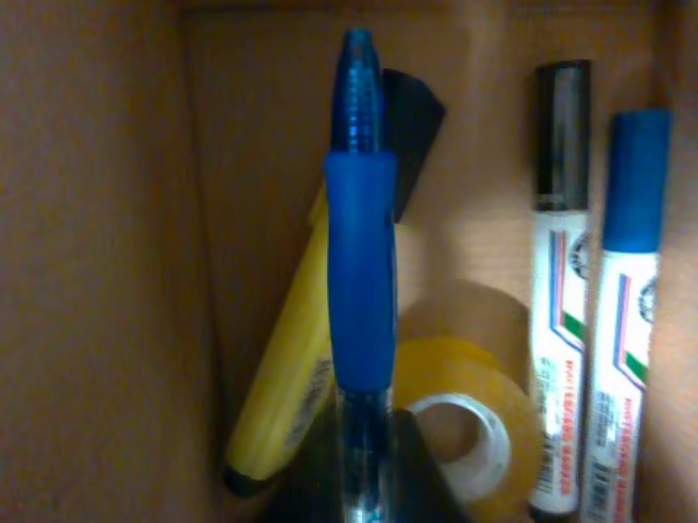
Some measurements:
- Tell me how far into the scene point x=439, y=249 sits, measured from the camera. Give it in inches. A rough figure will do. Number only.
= 6
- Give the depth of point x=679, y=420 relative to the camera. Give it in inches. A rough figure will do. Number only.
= 5
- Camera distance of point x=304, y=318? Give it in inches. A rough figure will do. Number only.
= 5
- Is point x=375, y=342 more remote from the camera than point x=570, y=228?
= Nope.
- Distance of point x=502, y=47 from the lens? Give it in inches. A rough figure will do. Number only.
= 5
